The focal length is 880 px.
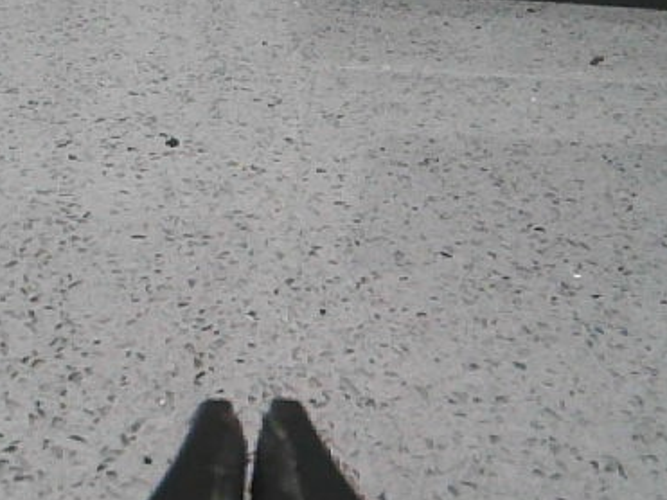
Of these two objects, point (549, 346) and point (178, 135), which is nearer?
point (549, 346)

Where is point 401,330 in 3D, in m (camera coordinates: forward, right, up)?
(0.212, 0.016, -0.019)

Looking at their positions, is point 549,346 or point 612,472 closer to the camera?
point 612,472

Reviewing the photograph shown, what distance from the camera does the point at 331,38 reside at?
13.22 inches

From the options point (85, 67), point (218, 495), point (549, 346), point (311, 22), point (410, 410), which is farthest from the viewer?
point (311, 22)

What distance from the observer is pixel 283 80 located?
0.304 m

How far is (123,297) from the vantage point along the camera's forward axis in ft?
0.668

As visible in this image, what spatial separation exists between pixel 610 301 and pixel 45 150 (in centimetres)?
15.8

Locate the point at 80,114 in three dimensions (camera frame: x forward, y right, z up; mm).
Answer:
(266, -78, 42)

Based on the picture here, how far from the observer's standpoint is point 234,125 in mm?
274

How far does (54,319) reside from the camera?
0.639 feet

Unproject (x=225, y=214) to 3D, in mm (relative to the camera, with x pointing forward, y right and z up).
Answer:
(236, -29, 9)

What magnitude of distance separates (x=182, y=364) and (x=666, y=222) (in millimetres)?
153

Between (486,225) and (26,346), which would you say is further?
(486,225)

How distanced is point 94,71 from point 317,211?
100 millimetres

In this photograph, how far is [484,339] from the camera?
21.4cm

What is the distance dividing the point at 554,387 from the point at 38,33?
0.694 feet

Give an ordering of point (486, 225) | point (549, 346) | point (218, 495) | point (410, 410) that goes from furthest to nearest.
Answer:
1. point (486, 225)
2. point (549, 346)
3. point (410, 410)
4. point (218, 495)

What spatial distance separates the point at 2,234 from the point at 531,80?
0.663 feet

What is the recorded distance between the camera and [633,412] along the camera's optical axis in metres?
0.203

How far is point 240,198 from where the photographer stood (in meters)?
0.243

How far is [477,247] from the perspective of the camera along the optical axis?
0.242 m
